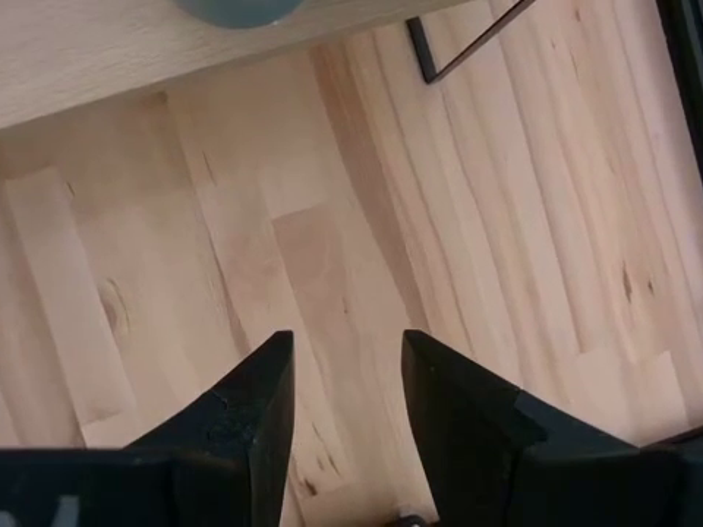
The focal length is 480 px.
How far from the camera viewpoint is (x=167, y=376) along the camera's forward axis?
343 mm

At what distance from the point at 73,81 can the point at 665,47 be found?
43.0cm

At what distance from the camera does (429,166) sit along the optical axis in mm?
371

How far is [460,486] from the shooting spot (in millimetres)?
77

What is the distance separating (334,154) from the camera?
35.9 cm

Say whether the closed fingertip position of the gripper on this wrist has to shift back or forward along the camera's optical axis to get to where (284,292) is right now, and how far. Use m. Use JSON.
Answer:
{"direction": "forward", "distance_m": 0.247}

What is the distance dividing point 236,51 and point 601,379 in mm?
368

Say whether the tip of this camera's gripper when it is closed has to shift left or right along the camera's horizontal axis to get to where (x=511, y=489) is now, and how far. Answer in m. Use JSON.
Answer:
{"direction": "right", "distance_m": 0.020}

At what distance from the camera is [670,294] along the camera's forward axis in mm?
406

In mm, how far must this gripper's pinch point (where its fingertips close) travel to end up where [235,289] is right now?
256

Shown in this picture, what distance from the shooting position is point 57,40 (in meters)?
0.196

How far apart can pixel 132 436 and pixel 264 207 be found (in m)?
0.199

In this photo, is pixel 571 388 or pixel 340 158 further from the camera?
pixel 571 388

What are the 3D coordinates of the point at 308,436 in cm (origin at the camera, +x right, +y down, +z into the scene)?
(-3.4, 13.4, 36.2)

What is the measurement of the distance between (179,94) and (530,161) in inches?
10.77

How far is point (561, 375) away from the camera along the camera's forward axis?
0.393 metres

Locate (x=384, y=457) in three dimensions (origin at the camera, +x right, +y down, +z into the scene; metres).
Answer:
(0.025, 0.152, 0.372)

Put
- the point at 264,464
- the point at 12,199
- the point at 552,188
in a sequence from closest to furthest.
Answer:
the point at 264,464 < the point at 12,199 < the point at 552,188

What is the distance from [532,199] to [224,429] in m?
0.367

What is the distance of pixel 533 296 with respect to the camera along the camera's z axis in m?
0.388

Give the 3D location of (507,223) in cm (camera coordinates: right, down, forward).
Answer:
(12.0, -3.1, 38.2)

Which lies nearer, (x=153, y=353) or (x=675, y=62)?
(x=153, y=353)

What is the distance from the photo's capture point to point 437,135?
371 mm

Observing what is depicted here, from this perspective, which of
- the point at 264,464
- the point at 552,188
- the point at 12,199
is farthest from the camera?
the point at 552,188

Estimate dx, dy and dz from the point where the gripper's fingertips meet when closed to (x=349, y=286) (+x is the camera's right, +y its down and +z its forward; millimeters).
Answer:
(-3, -2, 254)

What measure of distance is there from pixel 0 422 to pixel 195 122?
26.5cm

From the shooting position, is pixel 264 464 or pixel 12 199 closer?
pixel 264 464
